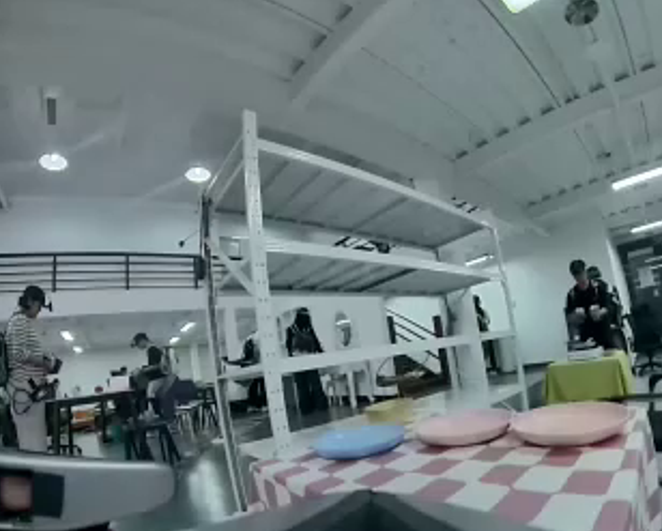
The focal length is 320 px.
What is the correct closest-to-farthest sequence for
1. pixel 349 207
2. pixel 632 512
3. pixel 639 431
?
pixel 632 512
pixel 639 431
pixel 349 207

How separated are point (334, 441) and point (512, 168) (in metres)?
3.75

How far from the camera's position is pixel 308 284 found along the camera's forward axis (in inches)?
71.70

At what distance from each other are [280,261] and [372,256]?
398mm

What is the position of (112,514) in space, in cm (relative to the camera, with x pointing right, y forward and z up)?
(-10.6, 11.0, -10.7)

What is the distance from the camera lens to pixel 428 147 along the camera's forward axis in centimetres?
310.2

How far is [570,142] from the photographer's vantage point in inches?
114.95

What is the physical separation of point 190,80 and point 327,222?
1.27 m

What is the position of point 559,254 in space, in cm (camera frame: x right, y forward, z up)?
(393.6, 488.1, 34.4)

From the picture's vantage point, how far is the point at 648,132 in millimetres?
2544

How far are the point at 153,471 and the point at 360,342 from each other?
16.507 feet

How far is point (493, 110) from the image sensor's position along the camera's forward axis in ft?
8.49

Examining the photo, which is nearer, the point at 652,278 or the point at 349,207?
the point at 349,207

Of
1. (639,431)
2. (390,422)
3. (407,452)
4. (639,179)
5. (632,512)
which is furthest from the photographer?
(639,179)

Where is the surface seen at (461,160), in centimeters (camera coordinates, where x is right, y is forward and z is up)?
(132.6, 326.6, 115.0)

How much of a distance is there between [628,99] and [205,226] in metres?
3.24

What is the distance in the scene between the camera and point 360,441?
767 millimetres

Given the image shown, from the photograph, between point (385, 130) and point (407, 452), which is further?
point (385, 130)

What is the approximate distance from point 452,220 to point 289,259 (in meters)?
1.35

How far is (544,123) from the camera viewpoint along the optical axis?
8.378 feet

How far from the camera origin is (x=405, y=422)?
3.090ft

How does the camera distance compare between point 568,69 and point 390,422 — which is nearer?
point 390,422

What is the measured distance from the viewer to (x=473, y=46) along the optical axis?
1966 mm
